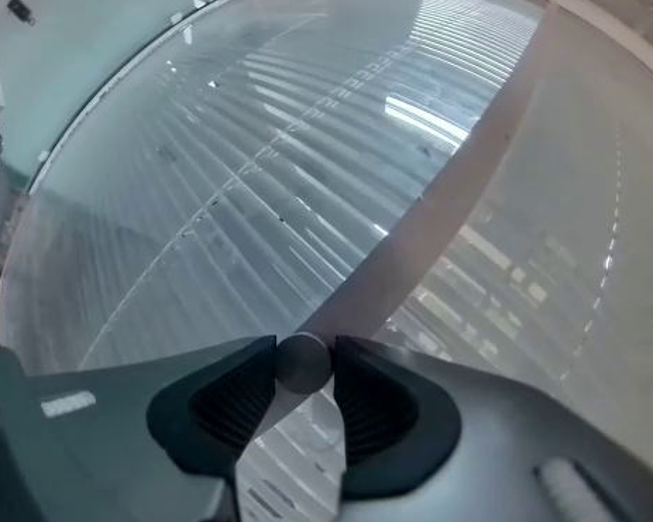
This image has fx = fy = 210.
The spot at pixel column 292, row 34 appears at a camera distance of 10.2 inches.
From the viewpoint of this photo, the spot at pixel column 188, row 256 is 7.0 inches away.
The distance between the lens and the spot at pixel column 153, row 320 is 6.6 inches.
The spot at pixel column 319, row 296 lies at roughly 6.0 inches from the camera.
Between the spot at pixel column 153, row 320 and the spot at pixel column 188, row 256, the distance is 2.9 inches.
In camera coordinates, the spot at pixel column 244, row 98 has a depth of 9.0 inches.
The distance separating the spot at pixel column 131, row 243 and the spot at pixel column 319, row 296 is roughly 9.4 inches.
